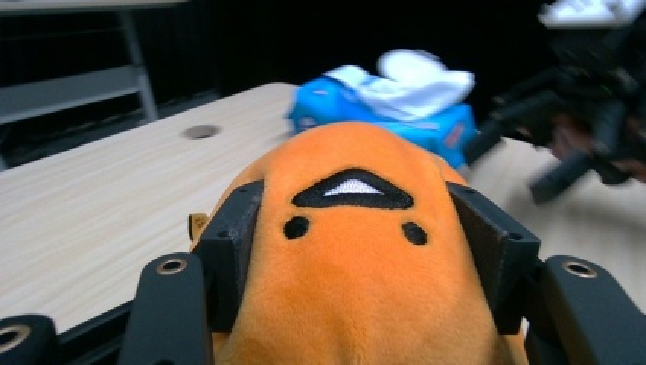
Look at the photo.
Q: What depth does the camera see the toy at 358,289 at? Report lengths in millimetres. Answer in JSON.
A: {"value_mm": 70}
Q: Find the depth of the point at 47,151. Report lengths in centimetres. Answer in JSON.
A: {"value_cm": 179.6}
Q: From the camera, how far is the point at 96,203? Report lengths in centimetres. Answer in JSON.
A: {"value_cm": 32.1}
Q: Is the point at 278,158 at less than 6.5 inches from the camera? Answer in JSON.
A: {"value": true}
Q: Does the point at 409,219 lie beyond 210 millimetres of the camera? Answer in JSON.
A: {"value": false}
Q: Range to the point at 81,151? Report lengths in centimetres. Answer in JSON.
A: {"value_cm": 40.9}
